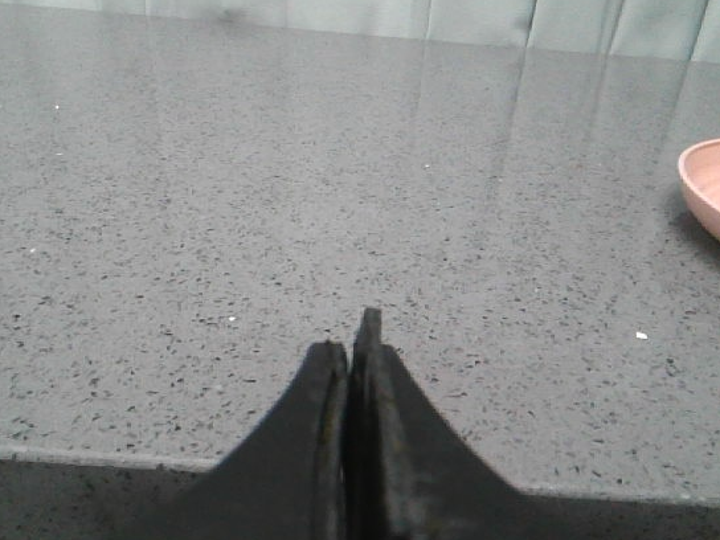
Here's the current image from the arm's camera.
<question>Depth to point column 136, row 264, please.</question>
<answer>Estimated at 277 millimetres.</answer>
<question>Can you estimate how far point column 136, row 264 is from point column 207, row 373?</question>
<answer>Around 81 millimetres.</answer>
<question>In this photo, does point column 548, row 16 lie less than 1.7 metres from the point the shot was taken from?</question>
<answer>Yes.</answer>
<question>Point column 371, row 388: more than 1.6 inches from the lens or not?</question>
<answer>Yes.</answer>
